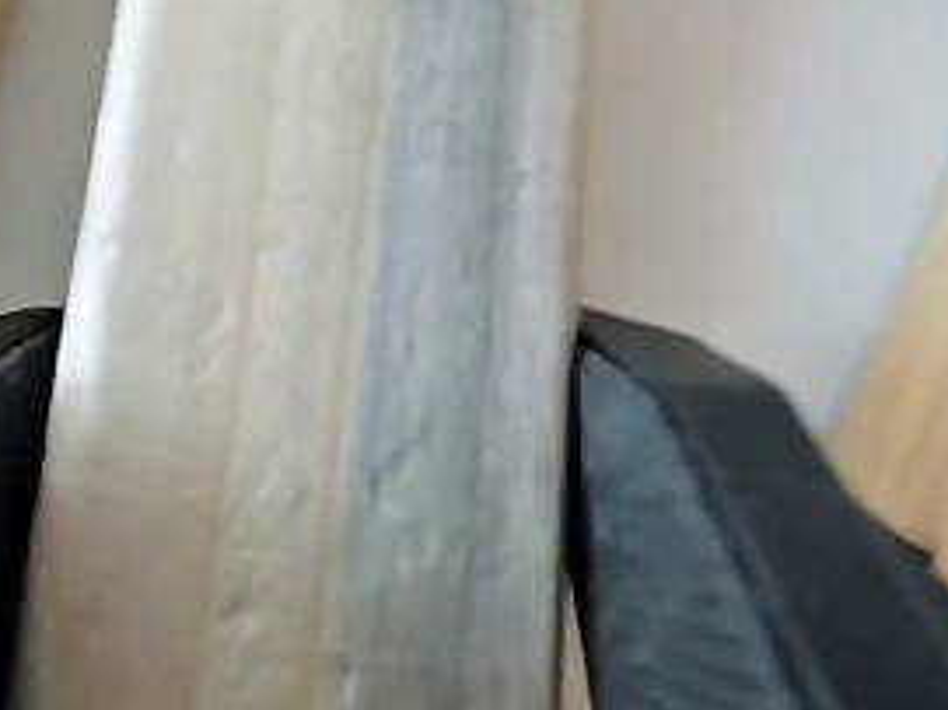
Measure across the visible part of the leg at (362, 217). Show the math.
True size ≈ 3.8 cm
Edge pixels: (88, 179), (573, 247)
Apparent size = √((573 - 88)² + (247 - 179)²) = 490 px
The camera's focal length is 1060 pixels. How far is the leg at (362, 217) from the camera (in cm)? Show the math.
Distance = focal length × true size / apparent size = 1060 × 3.8 / 490 = 8.2 cm
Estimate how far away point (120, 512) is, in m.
0.075
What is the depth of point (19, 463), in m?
0.079
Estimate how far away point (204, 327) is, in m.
0.078
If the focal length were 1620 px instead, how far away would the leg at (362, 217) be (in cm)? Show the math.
Distance = focal length × true size / apparent size = 1620 × 3.8 / 490 = 12.6 cm
